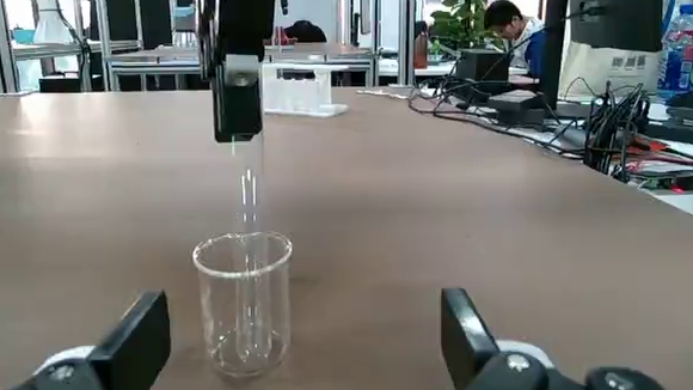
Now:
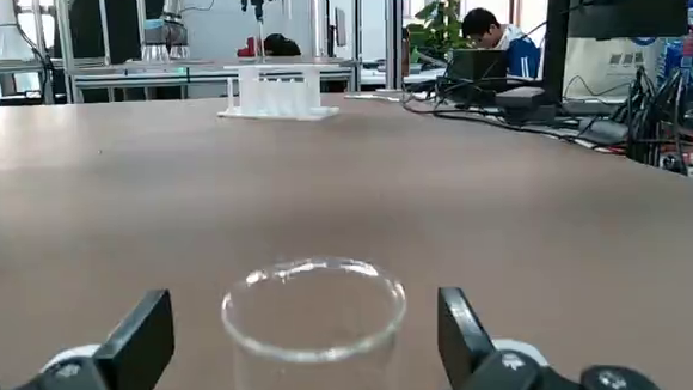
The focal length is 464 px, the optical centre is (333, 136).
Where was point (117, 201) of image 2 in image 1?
[152, 188]
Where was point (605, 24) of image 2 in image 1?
[599, 32]
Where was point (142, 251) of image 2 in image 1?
[172, 228]
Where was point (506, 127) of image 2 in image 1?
[494, 130]
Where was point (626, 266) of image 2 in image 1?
[524, 254]
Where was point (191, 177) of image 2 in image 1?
[211, 169]
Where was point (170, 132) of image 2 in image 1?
[196, 125]
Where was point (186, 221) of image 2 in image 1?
[205, 207]
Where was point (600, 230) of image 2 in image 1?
[521, 226]
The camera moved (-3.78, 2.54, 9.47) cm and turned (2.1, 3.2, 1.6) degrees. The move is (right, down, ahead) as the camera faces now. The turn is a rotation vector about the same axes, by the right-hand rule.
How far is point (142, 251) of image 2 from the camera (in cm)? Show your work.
Match in image 1: (172, 228)
Lens distortion: small
Without the rotation = (172, 228) rotated by (-2.1, -3.2, -1.6) degrees = (144, 253)
Disparity in x = 144 − 142 = 2 px, too small to triangulate
Depth by eye ≈ 29.5 cm
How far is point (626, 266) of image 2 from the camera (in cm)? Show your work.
Match in image 1: (524, 254)
Lens distortion: small
Without the rotation = (524, 254) rotated by (-2.1, -3.2, -1.6) degrees = (499, 265)
Disparity in x = 499 − 626 = -127 px
Pixels from centre = 499 − 333 = 166 px
Depth = (focal length × move right − pixels from centre × move ahead) ÷ disparity = (464 × (-3.78) − 166 × 9.47) ÷ (-127) = (-1753.92 − 1572.02) ÷ (-127) = -3325.94 ÷ (-127) = 26.2 cm
